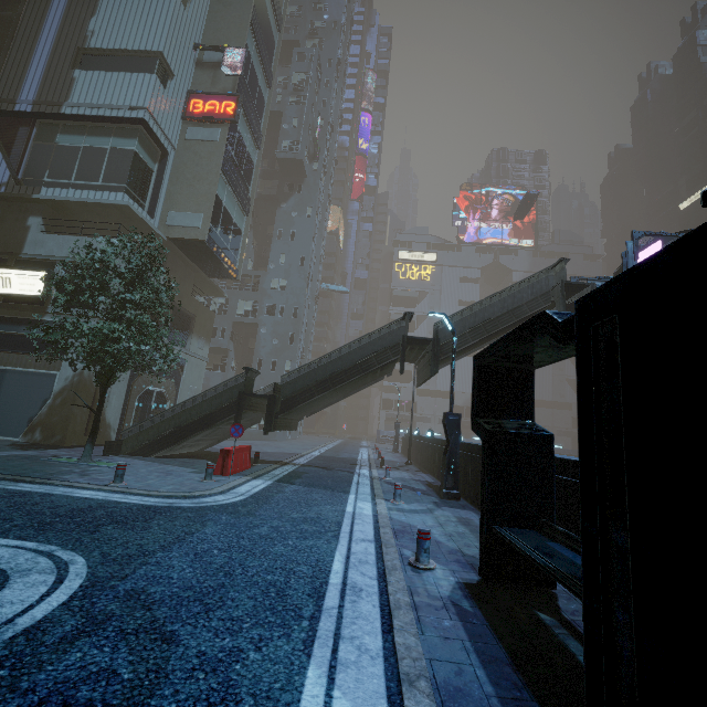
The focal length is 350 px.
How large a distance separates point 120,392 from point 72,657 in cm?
1896

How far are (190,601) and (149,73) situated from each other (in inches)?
1044

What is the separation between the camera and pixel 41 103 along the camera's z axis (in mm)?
19516

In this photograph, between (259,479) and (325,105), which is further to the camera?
(325,105)

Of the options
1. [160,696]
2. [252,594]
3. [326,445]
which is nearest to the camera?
[160,696]

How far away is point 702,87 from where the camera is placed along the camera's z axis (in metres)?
66.2

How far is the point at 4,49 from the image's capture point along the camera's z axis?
20.4 meters

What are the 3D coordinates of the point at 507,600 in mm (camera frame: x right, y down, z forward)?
(2198, 3522, 5043)

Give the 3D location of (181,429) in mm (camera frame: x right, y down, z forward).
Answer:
(-7365, 3244, 15156)

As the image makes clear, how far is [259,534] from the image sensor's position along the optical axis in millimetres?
6805

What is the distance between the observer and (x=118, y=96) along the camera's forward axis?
768 inches

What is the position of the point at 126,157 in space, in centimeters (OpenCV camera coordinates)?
(-1244, -1075, 1938)

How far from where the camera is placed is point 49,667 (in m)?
2.94

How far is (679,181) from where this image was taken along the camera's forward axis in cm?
7394

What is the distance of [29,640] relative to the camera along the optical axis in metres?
3.25

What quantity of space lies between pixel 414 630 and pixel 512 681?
1.04m

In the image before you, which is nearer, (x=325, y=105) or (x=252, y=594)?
(x=252, y=594)

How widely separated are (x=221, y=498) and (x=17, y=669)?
21.6 ft

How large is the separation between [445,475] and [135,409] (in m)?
17.9

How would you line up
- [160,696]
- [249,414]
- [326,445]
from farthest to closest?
[326,445] > [249,414] > [160,696]

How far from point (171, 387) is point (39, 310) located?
28.4 feet

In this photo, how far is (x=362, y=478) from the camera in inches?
606
